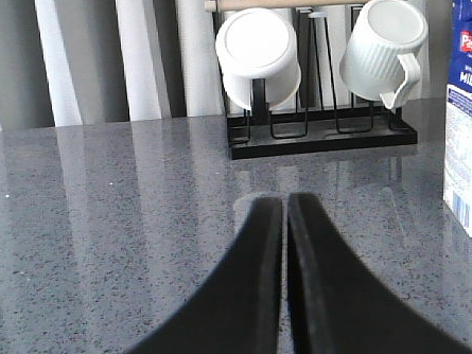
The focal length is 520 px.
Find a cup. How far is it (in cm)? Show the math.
Position in the image: (380, 66)
Edges: (369, 100), (406, 2)
Size in the image = sqrt((406 - 369)^2 + (100 - 2)^2) = 105 px
True size: about 11.9 cm
Distance from the camera = focal length * true size / size in the image = 520 * 11.9 / 105 = 58.9 cm
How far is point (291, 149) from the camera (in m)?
0.602
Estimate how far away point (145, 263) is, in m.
0.391
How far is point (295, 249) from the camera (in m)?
0.093
